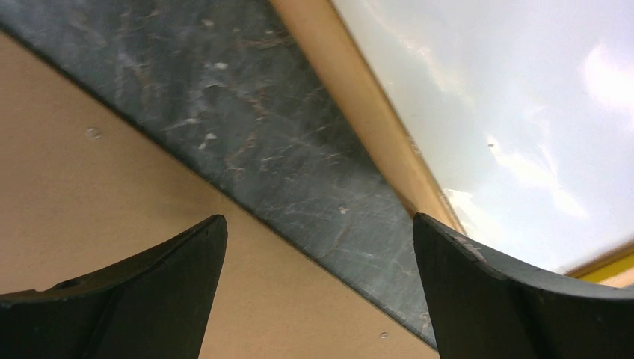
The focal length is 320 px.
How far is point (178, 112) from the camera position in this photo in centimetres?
13.7

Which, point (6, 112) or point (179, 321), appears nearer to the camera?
point (179, 321)

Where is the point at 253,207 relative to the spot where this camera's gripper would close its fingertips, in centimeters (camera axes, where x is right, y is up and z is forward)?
(-3.3, 0.5, 1.4)

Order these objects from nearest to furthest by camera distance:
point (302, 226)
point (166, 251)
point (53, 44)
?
1. point (166, 251)
2. point (53, 44)
3. point (302, 226)

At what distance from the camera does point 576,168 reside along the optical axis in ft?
0.551

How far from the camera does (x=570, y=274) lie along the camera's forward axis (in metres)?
0.203

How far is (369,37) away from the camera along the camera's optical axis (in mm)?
128

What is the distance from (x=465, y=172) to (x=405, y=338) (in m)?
0.129

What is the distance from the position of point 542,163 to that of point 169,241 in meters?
0.176

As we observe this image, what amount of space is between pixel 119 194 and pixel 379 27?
13.8 centimetres

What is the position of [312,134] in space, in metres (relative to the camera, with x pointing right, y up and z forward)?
(-0.005, 0.021, 0.147)

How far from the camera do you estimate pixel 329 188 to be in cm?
16.2

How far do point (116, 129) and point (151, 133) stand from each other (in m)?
0.014

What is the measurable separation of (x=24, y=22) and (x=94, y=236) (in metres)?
0.097

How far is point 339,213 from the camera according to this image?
170 millimetres

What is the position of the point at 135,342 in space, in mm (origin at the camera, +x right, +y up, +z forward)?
(-44, -38, 76)

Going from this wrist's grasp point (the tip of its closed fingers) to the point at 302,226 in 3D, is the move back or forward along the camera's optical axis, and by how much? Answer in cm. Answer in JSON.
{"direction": "forward", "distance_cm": 2.2}

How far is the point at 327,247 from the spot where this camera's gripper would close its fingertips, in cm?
3.6

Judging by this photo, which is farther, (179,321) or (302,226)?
(302,226)

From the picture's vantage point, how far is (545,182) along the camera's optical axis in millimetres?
171

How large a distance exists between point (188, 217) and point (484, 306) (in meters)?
0.134

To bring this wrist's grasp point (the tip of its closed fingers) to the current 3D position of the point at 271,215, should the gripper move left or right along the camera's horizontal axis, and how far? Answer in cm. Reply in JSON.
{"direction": "left", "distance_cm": 2.4}

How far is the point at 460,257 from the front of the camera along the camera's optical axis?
9.6 cm

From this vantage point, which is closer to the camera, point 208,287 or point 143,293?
point 143,293

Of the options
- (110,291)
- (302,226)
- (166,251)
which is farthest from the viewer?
(302,226)

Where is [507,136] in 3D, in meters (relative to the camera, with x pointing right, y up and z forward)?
(0.090, 0.021, 0.155)

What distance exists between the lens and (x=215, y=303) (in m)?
0.191
